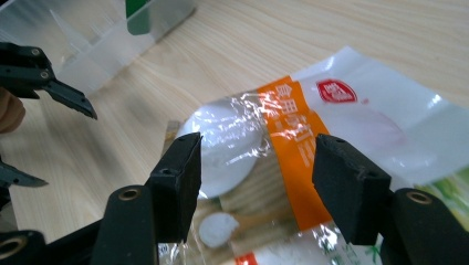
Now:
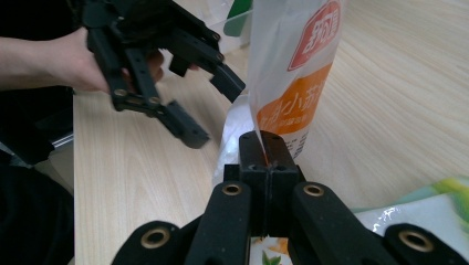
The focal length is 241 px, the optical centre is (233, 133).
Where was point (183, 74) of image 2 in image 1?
moved
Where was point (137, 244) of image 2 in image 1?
on the gripper
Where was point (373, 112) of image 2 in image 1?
[287, 69]
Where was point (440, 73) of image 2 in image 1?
[339, 15]
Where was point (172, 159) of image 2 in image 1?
[112, 176]
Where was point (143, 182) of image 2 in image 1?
[89, 208]
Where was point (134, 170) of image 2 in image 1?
[77, 199]
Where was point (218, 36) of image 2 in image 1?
moved
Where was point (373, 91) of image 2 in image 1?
[284, 49]
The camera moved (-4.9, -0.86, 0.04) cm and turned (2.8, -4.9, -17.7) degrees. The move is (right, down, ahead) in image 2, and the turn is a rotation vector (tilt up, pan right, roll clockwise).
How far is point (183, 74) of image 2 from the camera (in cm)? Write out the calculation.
Match in image 1: it moved, so can't triangulate
Depth: about 22.8 cm
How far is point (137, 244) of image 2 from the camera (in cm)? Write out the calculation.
Match in image 1: it moves with the camera, so can't triangulate
Depth: about 5.4 cm
